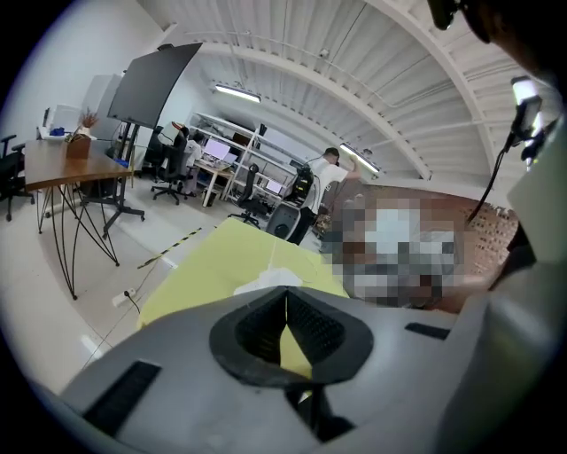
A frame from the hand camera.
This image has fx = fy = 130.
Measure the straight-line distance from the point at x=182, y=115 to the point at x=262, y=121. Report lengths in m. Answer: 2.13m
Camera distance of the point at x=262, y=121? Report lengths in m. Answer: 3.26m
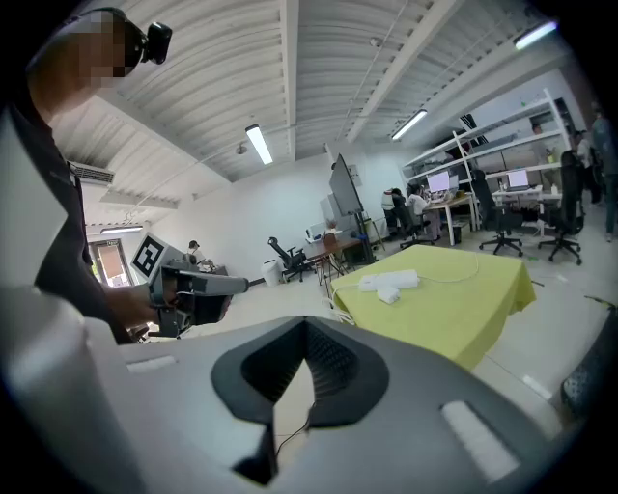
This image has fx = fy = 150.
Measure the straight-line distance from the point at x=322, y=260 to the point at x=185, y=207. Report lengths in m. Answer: 3.91m
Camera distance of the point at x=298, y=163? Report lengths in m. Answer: 3.38m
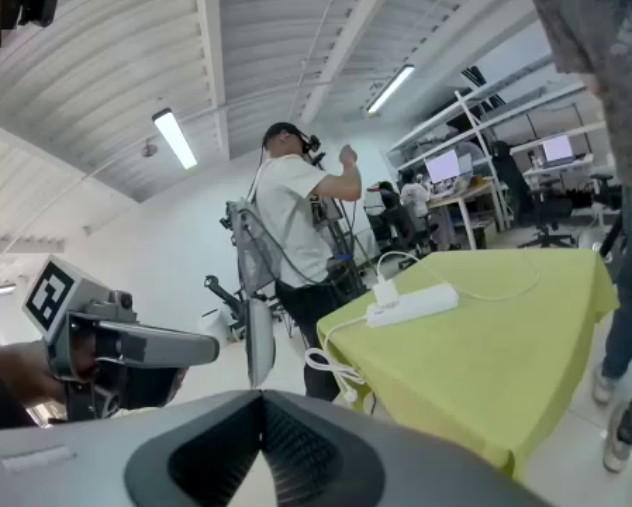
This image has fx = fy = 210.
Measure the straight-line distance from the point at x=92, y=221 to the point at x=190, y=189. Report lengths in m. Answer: 1.90m
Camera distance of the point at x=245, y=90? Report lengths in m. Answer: 2.25m
